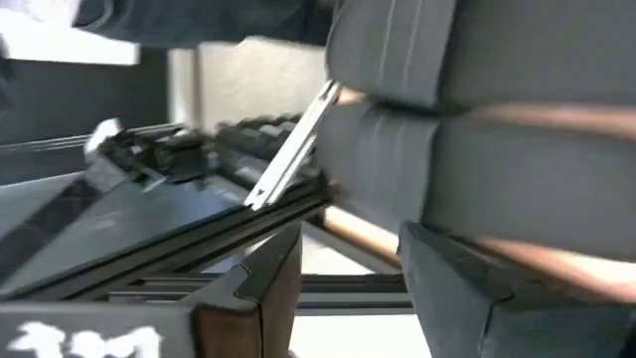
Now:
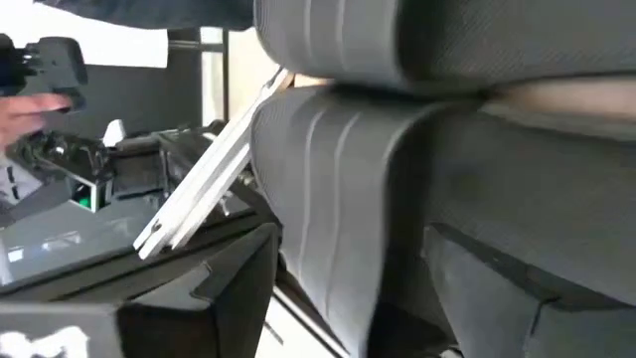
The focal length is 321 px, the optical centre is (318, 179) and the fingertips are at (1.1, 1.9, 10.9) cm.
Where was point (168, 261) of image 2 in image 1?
[262, 215]
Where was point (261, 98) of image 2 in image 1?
[320, 107]
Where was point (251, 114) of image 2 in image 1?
[316, 118]
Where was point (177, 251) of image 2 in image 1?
[269, 207]
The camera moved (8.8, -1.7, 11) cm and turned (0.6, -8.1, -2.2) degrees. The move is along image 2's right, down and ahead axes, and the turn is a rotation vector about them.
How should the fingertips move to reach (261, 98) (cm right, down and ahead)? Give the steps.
In image 1: (320, 107)
Lens distortion: small
Without the rotation = (320, 107) rotated by (-0.6, 8.1, 2.2) degrees = (368, 111)
Shift in x = 368 - 261 = 107 px
Pixels from centre = 368 - 318 = 50 px
Depth = (focal length * move right - pixels from centre * move ahead) / shift = (321 * 8.8 - 50 * 11) / 107 = (2824.8 - 550) / 107 = 2274.8 / 107 = 21.3 cm
Right of the camera = (x - centre x) * depth / focal length = (261 - 318) * 21.3 / 321 = -3.8 cm
Down from the camera = (y - centre y) * depth / focal length = (98 - 179) * 21.3 / 321 = -5.4 cm
Offset = (right, down, depth) - fingertips = (-3.8, -5.4, 21.3) - (1.1, 1.9, 10.9) = (-4.9, -7.3, 10.4) cm
Would closing now pinch that exact spot? no
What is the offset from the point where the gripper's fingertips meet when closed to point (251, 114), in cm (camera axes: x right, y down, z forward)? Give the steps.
In image 1: (316, 118)
Lens distortion: small
Without the rotation = (316, 118) rotated by (-0.6, 8.1, 2.2) degrees = (364, 122)
Shift in x = 364 - 251 = 113 px
Pixels from centre = 364 - 318 = 46 px
Depth = (focal length * move right - pixels from centre * move ahead) / shift = (321 * 8.8 - 46 * 11) / 113 = (2824.8 - 506) / 113 = 2318.8 / 113 = 20.5 cm
Right of the camera = (x - centre x) * depth / focal length = (251 - 318) * 20.5 / 321 = -4.3 cm
Down from the camera = (y - centre y) * depth / focal length = (114 - 179) * 20.5 / 321 = -4.2 cm
Offset = (right, down, depth) - fingertips = (-4.3, -4.2, 20.5) - (1.1, 1.9, 10.9) = (-5.4, -6.1, 9.6) cm
Would closing now pinch that exact spot? no
